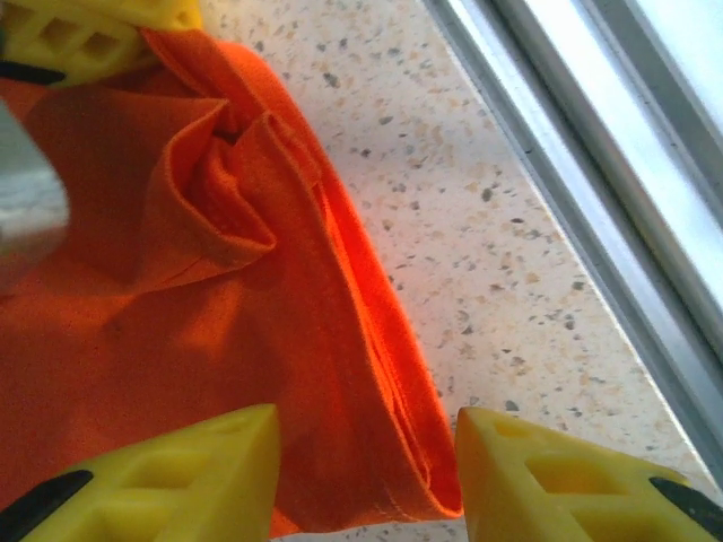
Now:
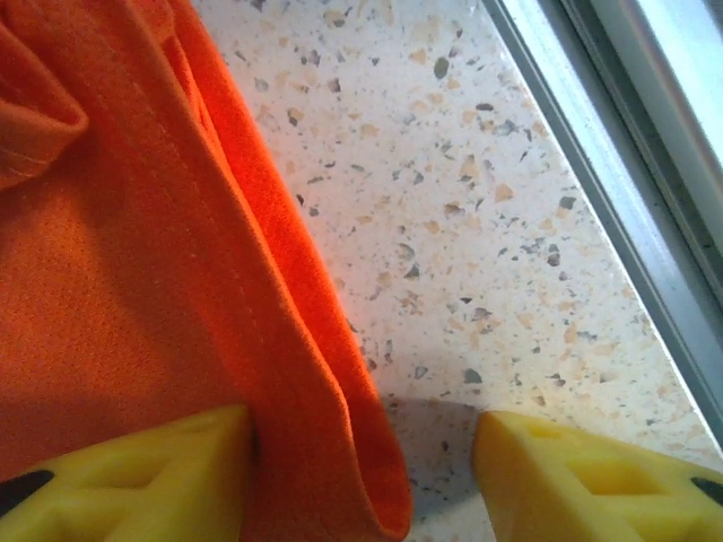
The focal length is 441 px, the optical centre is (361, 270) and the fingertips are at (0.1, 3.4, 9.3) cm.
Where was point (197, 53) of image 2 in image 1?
[327, 188]
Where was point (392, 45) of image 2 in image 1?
[453, 180]
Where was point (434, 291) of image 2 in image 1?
[483, 344]
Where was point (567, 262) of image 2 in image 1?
[580, 327]
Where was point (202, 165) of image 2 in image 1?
[332, 261]
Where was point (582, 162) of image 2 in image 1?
[599, 253]
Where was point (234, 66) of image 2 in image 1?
[350, 193]
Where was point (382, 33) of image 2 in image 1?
[447, 172]
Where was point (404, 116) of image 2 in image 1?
[462, 226]
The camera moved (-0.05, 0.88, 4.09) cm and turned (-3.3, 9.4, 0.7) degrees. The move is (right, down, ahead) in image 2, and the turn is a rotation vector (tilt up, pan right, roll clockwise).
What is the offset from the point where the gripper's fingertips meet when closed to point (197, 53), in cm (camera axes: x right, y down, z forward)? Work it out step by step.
In image 1: (327, 188)
Lens distortion: small
With the camera's turn undone = (327, 188) rotated by (3.3, -9.4, -0.7) degrees = (250, 160)
Shift in y = 160 − 53 = 107 px
Pixels from centre = 160 − 270 = -110 px
Depth = (focal length × move down − pixels from centre × move ahead) ÷ shift = (441 × 0.88 − (-110) × 4.09) ÷ 107 = (388.08 − (-449.9)) ÷ 107 = 837.98 ÷ 107 = 7.8 cm
Right of the camera = (x − centre x) × depth ÷ focal length = (197 − 361) × 7.8 ÷ 441 = -2.9 cm
Down from the camera = (y − centre y) × depth ÷ focal length = (53 − 270) × 7.8 ÷ 441 = -3.8 cm
From the fingertips = (right, down, depth) − fingertips = (-2.9, -3.8, 7.8) − (0.1, 3.4, 9.3) = (-3.0, -7.2, -1.5) cm
Is that point where the fingertips would close? no
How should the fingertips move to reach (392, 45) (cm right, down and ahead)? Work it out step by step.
In image 1: (453, 180)
Lens distortion: small
With the camera's turn undone = (453, 180) rotated by (3.3, -9.4, -0.7) degrees = (379, 155)
Shift in y = 155 − 45 = 110 px
Pixels from centre = 155 − 270 = -115 px
Depth = (focal length × move down − pixels from centre × move ahead) ÷ shift = (441 × 0.88 − (-115) × 4.09) ÷ 110 = (388.08 − (-470.35)) ÷ 110 = 858.43 ÷ 110 = 7.8 cm
Right of the camera = (x − centre x) × depth ÷ focal length = (392 − 361) × 7.8 ÷ 441 = 0.5 cm
Down from the camera = (y − centre y) × depth ÷ focal length = (45 − 270) × 7.8 ÷ 441 = -4.0 cm
From the fingertips = (right, down, depth) − fingertips = (0.5, -4.0, 7.8) − (0.1, 3.4, 9.3) = (0.4, -7.4, -1.5) cm
Is that point where the fingertips would close? no
